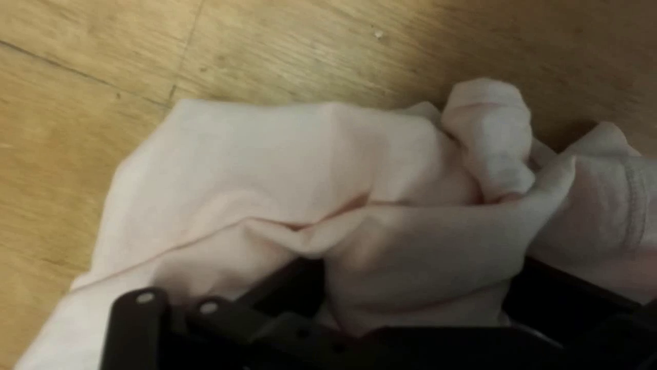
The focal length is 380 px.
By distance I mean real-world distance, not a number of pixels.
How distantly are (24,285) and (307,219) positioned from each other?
11.5cm

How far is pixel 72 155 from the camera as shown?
0.474 ft

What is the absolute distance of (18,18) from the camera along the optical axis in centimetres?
13.9

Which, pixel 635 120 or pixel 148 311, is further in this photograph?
pixel 635 120

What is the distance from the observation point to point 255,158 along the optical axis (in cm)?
14.3

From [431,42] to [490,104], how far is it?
33mm

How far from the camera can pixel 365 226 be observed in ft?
0.443

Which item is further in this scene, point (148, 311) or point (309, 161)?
point (309, 161)

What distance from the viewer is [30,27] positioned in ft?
0.459

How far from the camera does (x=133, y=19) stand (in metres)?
0.140

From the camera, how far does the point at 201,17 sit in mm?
141

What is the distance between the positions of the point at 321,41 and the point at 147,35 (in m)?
0.065

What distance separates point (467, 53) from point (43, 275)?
18.6 cm

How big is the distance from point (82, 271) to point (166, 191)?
47 millimetres

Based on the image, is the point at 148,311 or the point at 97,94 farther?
the point at 97,94

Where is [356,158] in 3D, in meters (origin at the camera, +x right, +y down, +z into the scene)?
(0.010, -0.011, 0.140)

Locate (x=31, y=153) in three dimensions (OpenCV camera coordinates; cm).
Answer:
(-11.4, -1.3, 14.4)

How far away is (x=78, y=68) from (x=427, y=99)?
0.435ft

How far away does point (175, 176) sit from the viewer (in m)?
0.144

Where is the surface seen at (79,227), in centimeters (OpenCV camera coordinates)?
(-9.8, 1.6, 14.7)

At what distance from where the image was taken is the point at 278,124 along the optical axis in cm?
14.2
